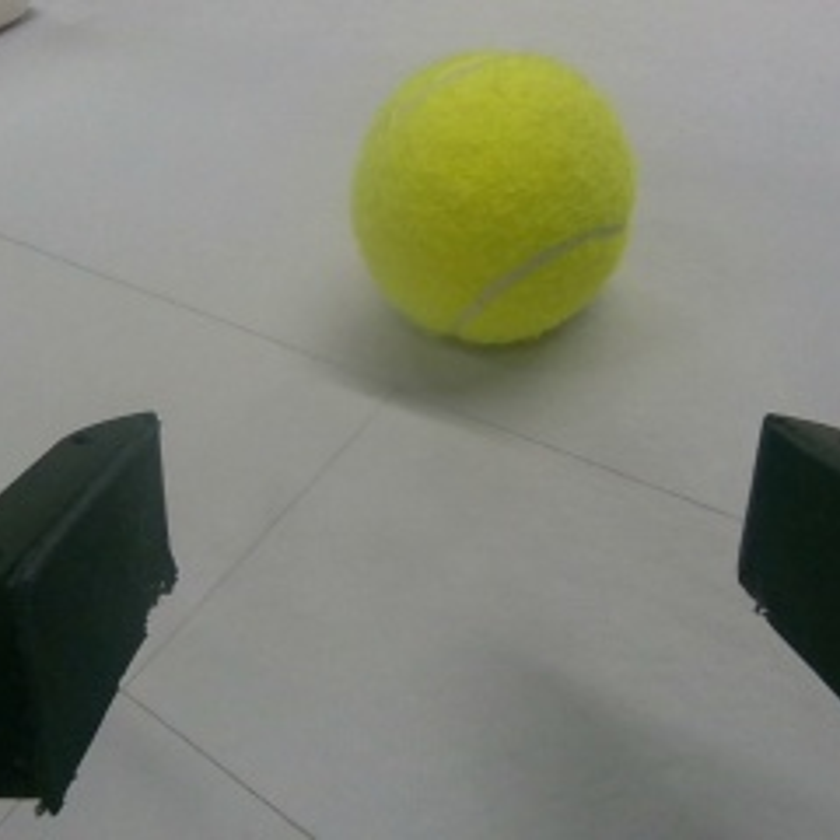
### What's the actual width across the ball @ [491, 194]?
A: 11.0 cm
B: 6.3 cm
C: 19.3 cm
B

